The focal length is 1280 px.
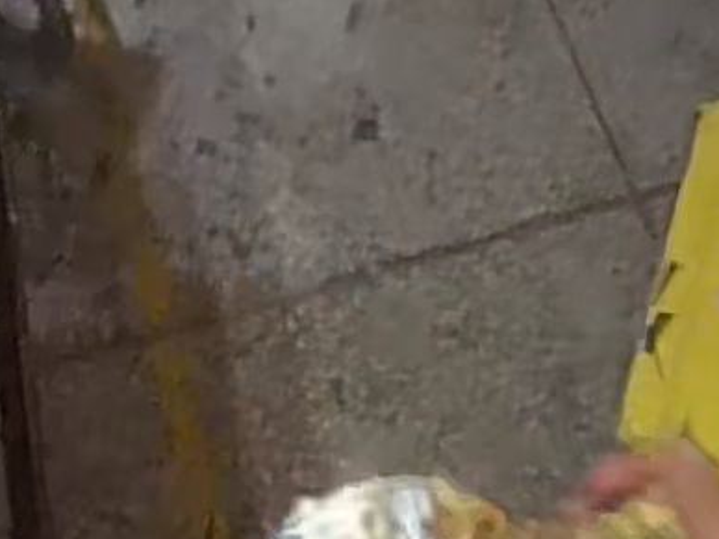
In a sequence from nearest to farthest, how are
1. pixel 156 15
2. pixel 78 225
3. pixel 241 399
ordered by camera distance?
pixel 241 399, pixel 78 225, pixel 156 15

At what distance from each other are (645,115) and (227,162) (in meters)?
0.569

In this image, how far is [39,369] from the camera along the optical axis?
156.8 centimetres

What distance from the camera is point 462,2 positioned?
1.878 metres

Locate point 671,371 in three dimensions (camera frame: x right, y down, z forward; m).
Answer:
(0.223, 0.073, 0.903)

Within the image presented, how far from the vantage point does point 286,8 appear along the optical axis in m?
1.890

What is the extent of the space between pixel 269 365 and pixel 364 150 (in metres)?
0.328

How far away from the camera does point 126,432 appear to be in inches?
60.59

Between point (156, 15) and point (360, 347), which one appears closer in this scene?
point (360, 347)

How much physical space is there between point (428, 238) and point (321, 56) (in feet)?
1.115

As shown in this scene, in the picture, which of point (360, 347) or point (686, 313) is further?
point (360, 347)

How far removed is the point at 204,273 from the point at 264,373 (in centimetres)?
16.6

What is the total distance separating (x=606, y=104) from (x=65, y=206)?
744 millimetres

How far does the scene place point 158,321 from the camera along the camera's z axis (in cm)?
161.3

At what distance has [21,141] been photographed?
1.767 m

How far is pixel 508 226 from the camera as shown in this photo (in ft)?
5.453

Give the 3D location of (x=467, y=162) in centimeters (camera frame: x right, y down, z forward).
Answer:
(14.4, -14.3, 170.2)

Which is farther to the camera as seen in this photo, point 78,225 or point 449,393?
point 78,225

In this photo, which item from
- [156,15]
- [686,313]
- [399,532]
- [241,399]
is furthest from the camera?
[156,15]

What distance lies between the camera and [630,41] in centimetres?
180.4

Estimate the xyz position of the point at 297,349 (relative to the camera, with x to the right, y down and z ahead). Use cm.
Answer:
(-7.7, 9.9, 157.9)

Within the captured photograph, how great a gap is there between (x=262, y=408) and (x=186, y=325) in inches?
6.02

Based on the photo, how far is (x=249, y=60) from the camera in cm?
184.0
